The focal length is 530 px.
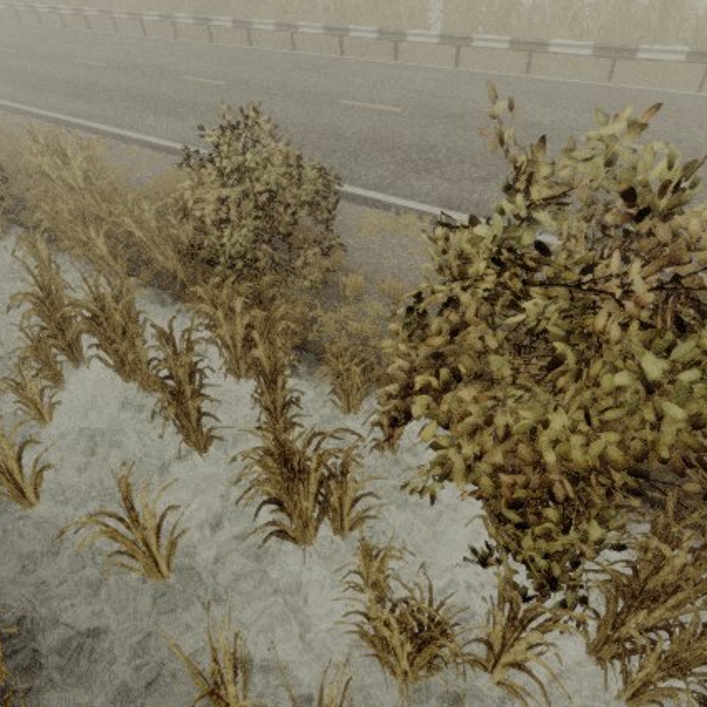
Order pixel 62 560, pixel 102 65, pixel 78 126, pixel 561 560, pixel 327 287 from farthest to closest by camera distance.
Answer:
pixel 102 65 → pixel 78 126 → pixel 327 287 → pixel 62 560 → pixel 561 560

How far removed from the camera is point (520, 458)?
386 cm

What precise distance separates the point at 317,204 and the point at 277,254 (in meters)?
1.13

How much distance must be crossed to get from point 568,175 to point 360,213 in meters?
6.41

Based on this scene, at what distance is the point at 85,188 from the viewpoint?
32.1 ft

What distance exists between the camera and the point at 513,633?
3.92 metres

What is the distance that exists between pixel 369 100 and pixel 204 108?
438 cm

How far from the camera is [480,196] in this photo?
988 centimetres

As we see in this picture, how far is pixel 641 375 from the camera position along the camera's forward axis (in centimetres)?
319

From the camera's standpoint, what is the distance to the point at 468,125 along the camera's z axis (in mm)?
12061

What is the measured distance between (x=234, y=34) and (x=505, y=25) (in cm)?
1042

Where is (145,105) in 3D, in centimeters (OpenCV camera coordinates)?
(-592, -698, 1467)

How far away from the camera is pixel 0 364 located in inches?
308

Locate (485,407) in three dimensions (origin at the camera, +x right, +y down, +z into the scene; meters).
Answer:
(0.95, 0.40, 4.01)

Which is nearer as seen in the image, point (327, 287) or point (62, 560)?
point (62, 560)

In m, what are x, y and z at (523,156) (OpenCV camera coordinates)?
(1.26, -1.48, 4.22)

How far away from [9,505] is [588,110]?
1324 cm

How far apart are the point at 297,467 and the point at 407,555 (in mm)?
1761

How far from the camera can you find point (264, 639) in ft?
16.2

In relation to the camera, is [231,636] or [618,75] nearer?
[231,636]

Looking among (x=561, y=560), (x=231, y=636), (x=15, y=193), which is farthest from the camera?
(x=15, y=193)

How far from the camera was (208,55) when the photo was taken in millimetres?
17970

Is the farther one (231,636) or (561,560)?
(231,636)
